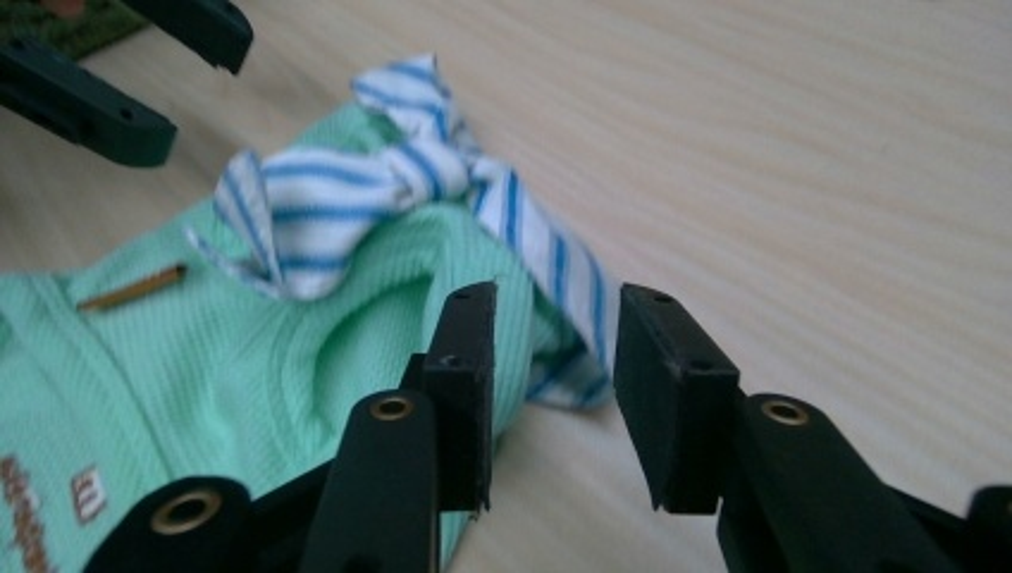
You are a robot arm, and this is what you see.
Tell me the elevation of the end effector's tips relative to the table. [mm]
approx. 52 millimeters
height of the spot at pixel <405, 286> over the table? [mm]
approx. 16 millimeters
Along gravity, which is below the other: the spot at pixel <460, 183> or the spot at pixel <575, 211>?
the spot at pixel <575, 211>
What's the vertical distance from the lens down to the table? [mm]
approx. 153 millimeters
